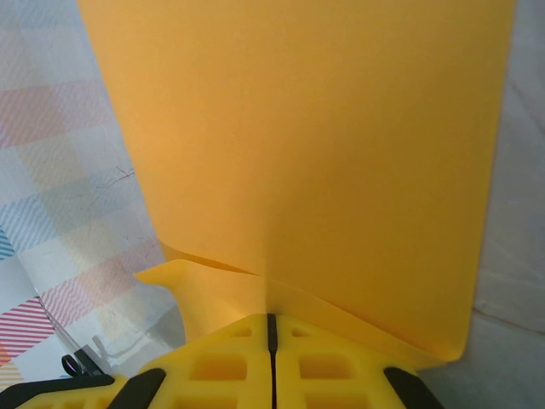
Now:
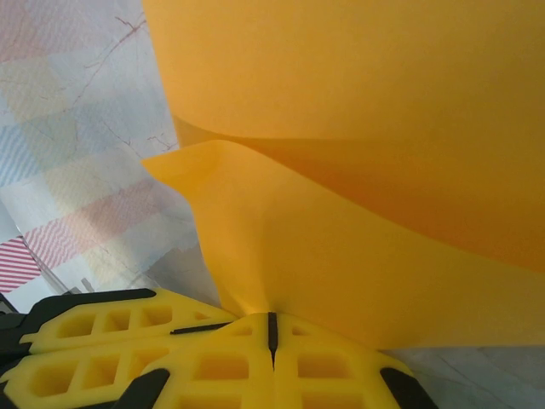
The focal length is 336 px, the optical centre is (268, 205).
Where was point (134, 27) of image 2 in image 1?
[127, 174]
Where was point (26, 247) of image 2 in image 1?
[42, 307]
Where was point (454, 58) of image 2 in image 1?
[273, 228]
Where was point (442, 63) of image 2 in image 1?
[270, 229]
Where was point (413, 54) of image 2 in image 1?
[258, 222]
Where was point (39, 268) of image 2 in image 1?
[53, 327]
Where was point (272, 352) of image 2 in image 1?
on the gripper
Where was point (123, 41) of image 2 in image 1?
[121, 179]
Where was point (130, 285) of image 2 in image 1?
[133, 342]
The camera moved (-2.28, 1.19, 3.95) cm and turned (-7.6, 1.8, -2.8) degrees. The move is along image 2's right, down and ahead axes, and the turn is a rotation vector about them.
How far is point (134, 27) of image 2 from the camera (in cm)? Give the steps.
Same point in image 1: (127, 174)
Lens distortion: small
Without the rotation = (127, 174) rotated by (7.6, -1.8, 2.8) degrees = (114, 120)
Parallax in y = 120 - 27 = 93 px
Pixels from centre = 120 - 205 = -85 px
Depth = (focal length · move down - pixels from centre · move ahead) / parallax = (336 · 1.19 - (-85) · 3.95) / 93 = (399.84 - (-335.75)) / 93 = 735.59 / 93 = 7.9 cm
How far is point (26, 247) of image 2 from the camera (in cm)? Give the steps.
Same point in image 1: (42, 307)
Lens distortion: small
Without the rotation = (42, 307) rotated by (7.6, -1.8, 2.8) degrees = (30, 250)
Parallax in x = 30 - 26 = 4 px, too small to triangulate
Depth ≈ 57.8 cm
